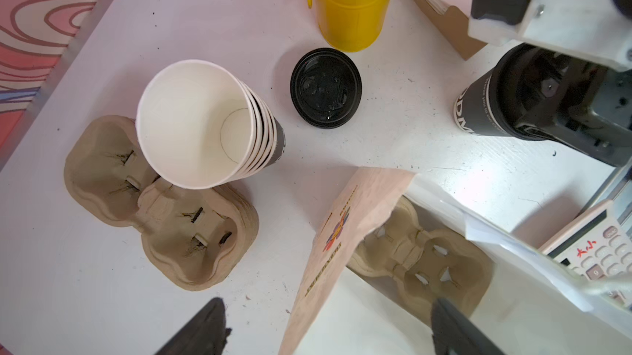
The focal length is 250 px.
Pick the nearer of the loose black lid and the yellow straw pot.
the yellow straw pot
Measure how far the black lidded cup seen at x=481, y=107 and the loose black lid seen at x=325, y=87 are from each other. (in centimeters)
about 18.2 centimeters
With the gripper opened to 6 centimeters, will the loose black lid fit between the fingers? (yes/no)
no
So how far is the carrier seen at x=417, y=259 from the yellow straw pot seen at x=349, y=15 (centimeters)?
about 29.3 centimeters
